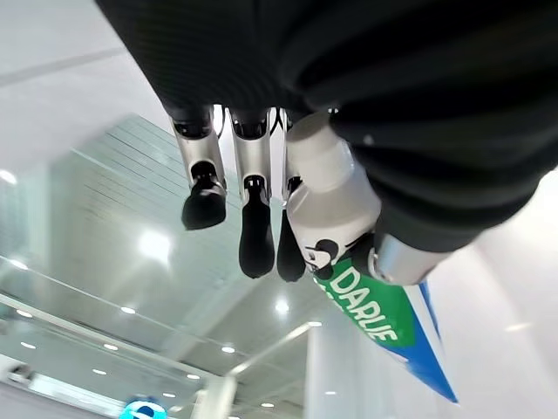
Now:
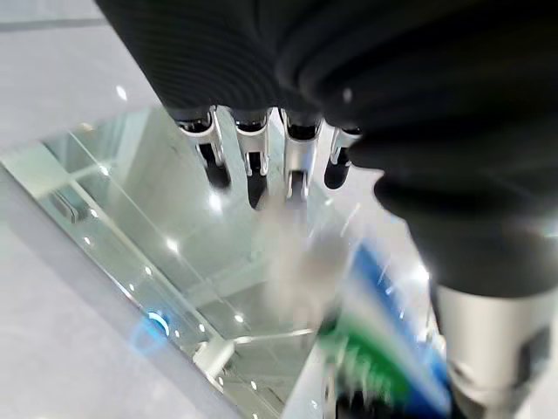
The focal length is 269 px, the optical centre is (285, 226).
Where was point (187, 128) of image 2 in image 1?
on the gripper
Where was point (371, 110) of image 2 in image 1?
on the gripper
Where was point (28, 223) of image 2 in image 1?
out of view
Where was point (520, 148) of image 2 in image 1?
on the gripper
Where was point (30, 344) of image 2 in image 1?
out of view
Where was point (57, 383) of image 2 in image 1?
out of view
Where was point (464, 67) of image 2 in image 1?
on the gripper
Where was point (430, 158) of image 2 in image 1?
on the gripper
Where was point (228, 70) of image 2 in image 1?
on the gripper
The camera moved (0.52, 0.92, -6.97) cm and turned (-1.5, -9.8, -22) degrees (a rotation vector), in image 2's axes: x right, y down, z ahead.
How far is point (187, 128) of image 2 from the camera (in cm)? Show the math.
In image 1: it moves with the camera, so can't triangulate
Depth ≈ 11.9 cm
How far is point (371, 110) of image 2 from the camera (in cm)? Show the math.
In image 1: it moves with the camera, so can't triangulate
Depth ≈ 5.9 cm
